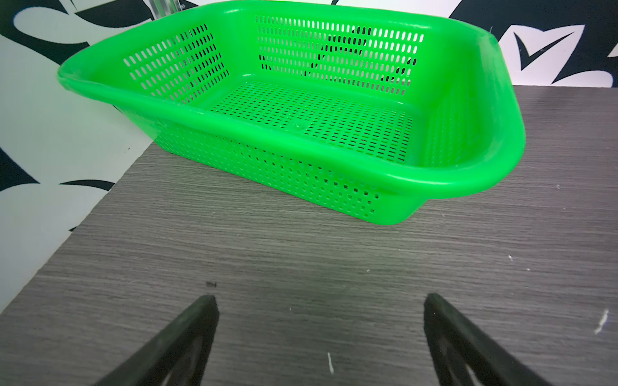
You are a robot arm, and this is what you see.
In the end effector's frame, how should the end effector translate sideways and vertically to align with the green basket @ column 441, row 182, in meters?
right: 0.058 m; up: 0.044 m

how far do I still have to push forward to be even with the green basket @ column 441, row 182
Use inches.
1.1 in

